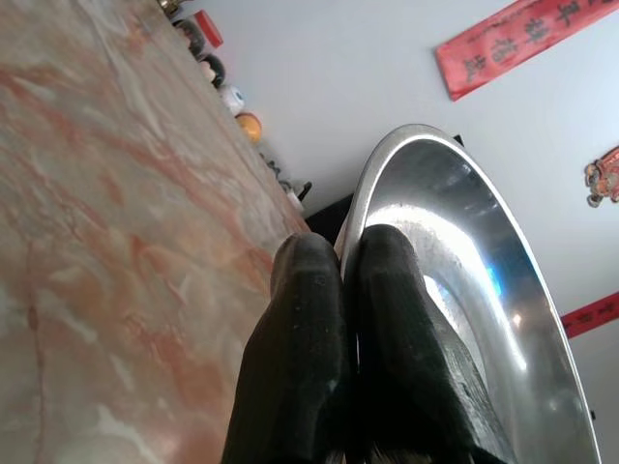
(1) Distance, the spot at pixel <44, 335> to the spot at pixel <477, 296>? Report lengths in cm.
Solution: 21.1
(2) What's the distance from my viewpoint to the spot at pixel <451, 40>? Report lengths in cm.
Solution: 127.8
(3) How far is the spot at pixel <341, 254> from where the picture was taken? Report lengths in cm.
Solution: 9.2
(4) Estimate the true distance between the spot at pixel <341, 254> and the spot at pixel <85, 120>. Report lengths in cm.
Solution: 29.3
(5) Work out how far the spot at pixel <453, 44> is from the camera's viewpoint. Report lengths in cm.
Solution: 128.3
